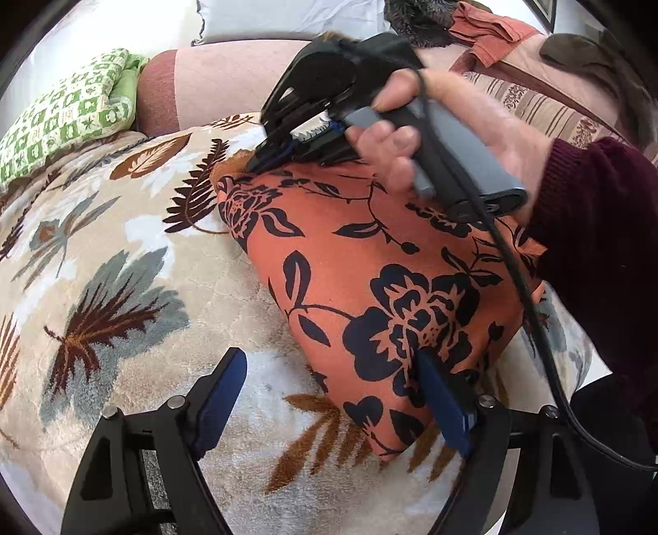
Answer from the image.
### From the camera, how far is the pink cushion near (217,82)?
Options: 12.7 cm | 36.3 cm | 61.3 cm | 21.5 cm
36.3 cm

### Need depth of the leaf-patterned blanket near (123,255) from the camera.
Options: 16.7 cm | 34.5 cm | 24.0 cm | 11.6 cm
16.7 cm

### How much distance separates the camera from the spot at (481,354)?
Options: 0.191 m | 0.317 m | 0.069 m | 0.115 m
0.115 m

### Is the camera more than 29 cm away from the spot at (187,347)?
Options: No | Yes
No

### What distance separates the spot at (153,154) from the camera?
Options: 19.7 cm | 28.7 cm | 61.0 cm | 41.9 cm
28.7 cm

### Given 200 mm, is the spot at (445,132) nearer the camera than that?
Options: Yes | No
Yes

